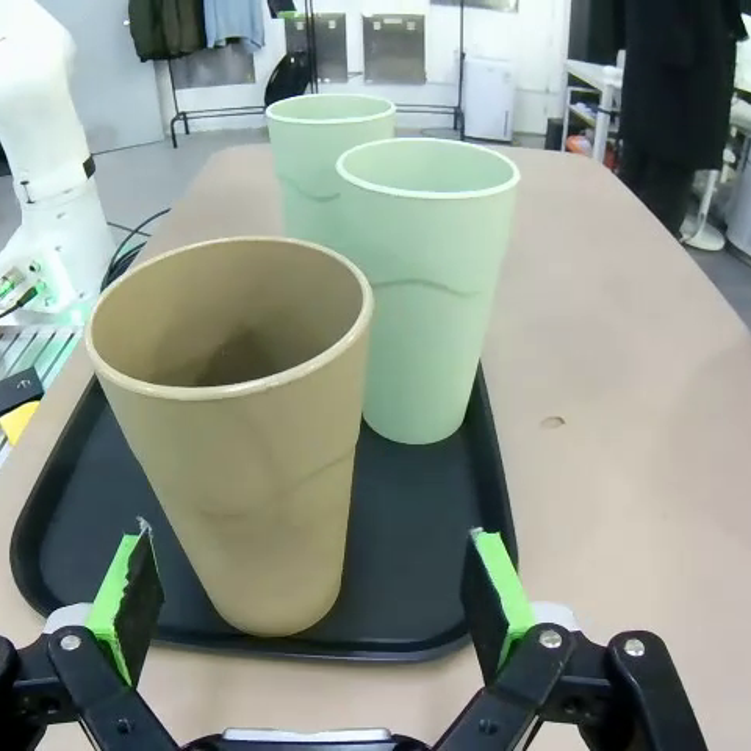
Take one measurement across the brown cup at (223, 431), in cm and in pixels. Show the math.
Actual size ≈ 7.2 cm
Edges: (117, 419), (353, 446)
Size in the image = √((353 - 117)² + (446 - 419)²) = 238 px
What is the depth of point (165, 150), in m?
3.631
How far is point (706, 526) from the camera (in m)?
0.265
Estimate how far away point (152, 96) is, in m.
3.562
